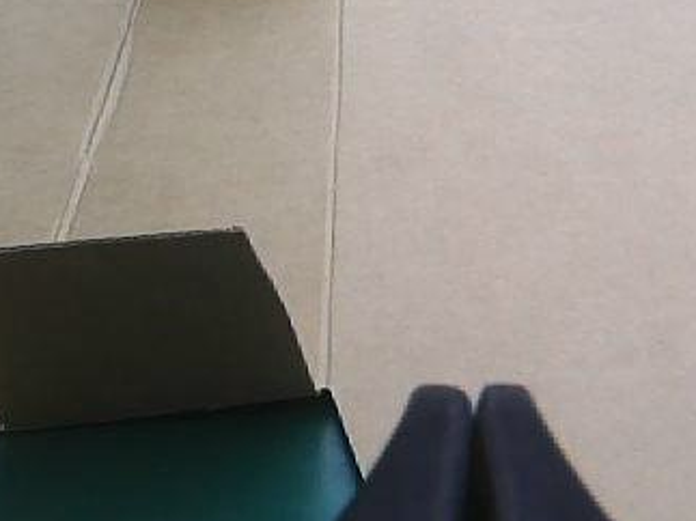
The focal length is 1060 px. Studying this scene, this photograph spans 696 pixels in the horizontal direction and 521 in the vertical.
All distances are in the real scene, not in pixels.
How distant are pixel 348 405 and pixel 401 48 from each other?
0.208 meters

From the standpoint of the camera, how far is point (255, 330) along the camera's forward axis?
0.988ft

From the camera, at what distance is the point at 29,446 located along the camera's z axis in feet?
1.086

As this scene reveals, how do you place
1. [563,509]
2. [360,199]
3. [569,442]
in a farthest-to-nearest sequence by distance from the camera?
[360,199] > [569,442] > [563,509]

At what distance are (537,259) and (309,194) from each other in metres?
0.092

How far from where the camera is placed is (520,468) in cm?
9.8

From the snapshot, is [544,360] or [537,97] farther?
[537,97]

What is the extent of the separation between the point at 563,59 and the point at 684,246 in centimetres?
12.9

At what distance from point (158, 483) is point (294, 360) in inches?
2.04

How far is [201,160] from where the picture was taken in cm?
42.8

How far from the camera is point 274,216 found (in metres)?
0.403

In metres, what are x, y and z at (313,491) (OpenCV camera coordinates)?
(-0.009, 0.066, 0.315)

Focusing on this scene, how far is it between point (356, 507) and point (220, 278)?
7.54 inches

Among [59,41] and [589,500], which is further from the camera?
[59,41]

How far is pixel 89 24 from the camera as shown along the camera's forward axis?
0.502m

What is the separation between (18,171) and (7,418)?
12.8 centimetres

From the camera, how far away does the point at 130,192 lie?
41.5 cm

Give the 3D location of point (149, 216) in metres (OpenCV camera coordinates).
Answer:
(-0.073, -0.017, 0.405)

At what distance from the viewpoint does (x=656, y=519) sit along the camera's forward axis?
0.305m

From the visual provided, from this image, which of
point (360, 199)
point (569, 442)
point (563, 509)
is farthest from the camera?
point (360, 199)

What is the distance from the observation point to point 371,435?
329mm

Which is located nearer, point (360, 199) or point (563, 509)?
point (563, 509)

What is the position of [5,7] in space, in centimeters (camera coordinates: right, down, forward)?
(-15.8, -11.9, 51.0)
